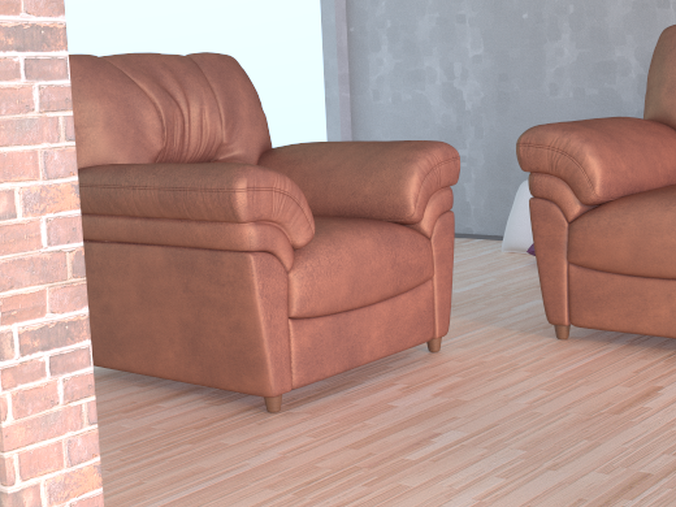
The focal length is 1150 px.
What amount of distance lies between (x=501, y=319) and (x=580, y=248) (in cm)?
55

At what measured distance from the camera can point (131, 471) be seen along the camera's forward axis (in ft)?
8.22

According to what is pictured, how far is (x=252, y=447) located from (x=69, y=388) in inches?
24.5

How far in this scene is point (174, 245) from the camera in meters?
2.90

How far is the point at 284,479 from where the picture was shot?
2.41 meters

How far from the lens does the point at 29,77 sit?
6.56 feet

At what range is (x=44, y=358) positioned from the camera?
81.2 inches

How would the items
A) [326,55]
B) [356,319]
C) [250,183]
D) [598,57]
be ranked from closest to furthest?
1. [250,183]
2. [356,319]
3. [598,57]
4. [326,55]

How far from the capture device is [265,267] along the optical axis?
278cm

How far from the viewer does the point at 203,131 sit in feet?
11.4

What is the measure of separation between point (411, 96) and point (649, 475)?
12.3ft

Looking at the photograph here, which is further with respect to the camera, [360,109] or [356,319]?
[360,109]

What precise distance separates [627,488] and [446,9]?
377 cm

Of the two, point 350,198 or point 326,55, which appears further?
point 326,55

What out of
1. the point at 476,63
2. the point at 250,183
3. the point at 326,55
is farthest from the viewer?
the point at 326,55

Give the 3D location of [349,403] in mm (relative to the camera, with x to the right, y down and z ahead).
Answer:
(29, 381, 2934)

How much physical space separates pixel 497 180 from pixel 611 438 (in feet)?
10.3

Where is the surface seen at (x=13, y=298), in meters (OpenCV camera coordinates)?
(-0.56, 0.08, 2.01)

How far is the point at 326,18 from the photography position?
6.02m

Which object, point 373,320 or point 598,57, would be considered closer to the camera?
point 373,320

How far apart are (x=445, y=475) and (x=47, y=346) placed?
851mm

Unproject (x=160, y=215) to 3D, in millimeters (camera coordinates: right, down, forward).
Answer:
(-441, -96, 2883)

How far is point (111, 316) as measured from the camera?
10.3 ft
